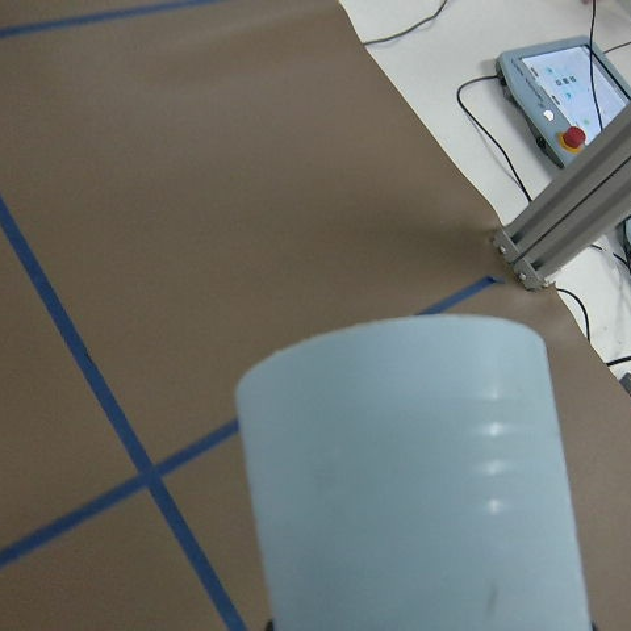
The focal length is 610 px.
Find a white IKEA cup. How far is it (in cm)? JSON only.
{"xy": [405, 456], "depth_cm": 10.4}
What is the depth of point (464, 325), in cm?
11.5
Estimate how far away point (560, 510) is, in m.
0.115
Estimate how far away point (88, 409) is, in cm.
41.1
